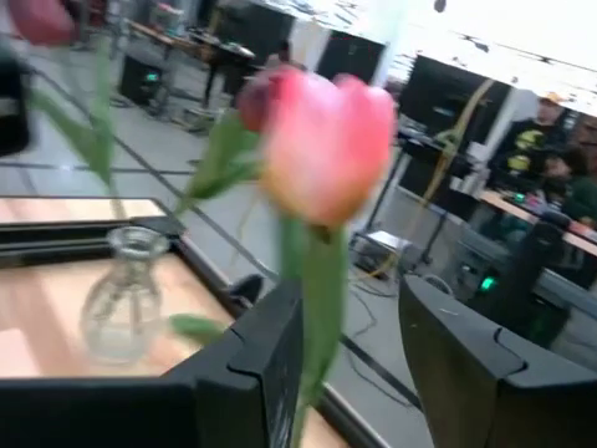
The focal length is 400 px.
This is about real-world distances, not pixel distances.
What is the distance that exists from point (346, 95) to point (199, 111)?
5.239 meters

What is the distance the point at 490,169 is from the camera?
309.8 centimetres

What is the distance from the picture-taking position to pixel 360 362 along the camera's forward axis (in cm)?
199.1

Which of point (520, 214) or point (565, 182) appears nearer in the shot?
point (520, 214)

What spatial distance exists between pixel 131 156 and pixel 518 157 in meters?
3.179

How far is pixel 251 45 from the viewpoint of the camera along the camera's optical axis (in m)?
4.883

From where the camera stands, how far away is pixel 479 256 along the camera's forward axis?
9.395 feet

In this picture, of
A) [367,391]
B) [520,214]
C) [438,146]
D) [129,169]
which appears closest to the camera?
[367,391]

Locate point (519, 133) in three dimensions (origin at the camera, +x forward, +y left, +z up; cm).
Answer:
(308.4, -174.0, 71.0)

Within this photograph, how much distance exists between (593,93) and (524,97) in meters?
1.459

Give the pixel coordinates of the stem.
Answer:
(319,299)

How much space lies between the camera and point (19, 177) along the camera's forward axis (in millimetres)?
2492

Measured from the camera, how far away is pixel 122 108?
463.1cm

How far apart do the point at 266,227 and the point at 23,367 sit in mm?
2789

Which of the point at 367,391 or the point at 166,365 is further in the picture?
the point at 367,391

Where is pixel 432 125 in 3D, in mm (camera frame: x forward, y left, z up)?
(2987, -1009, 743)

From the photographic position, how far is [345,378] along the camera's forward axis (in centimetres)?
185.0

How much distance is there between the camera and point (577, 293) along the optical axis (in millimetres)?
2333
